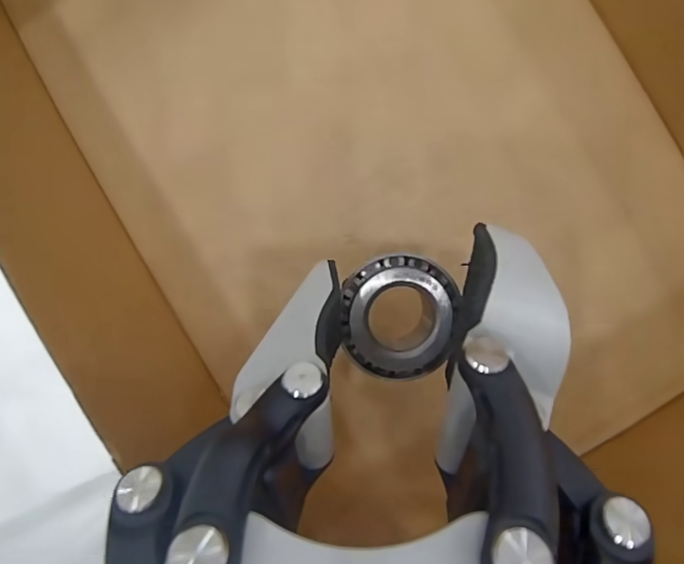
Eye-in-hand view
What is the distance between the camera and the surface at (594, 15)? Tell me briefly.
The surface at (594, 15) has a depth from the camera of 141 mm.

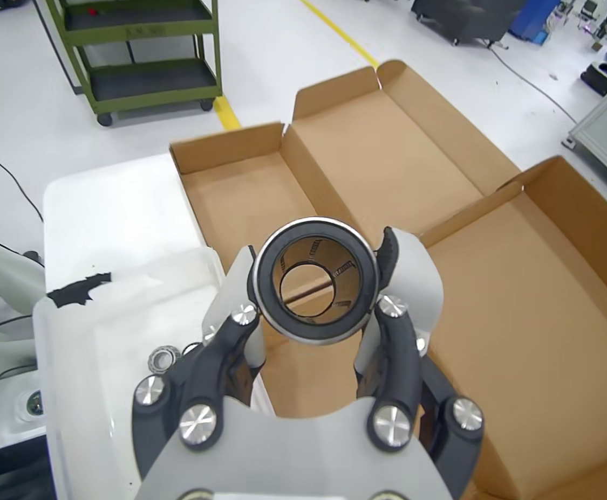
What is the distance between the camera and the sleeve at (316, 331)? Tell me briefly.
The sleeve at (316, 331) has a depth from the camera of 99 mm.

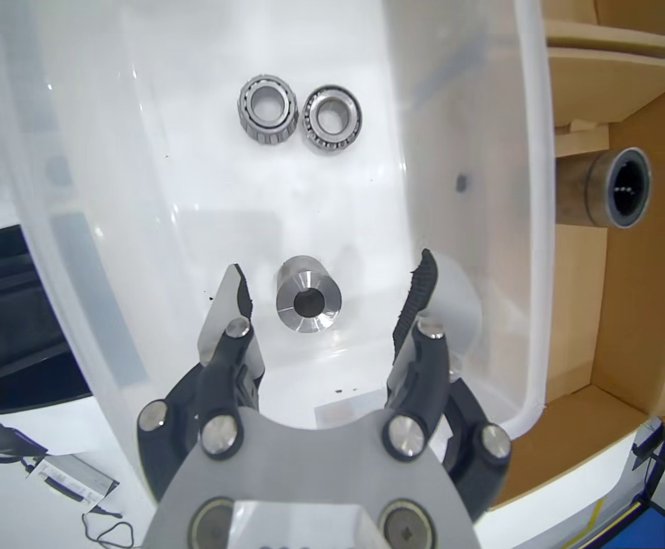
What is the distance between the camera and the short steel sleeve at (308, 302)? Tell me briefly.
The short steel sleeve at (308, 302) has a depth from the camera of 140 mm.

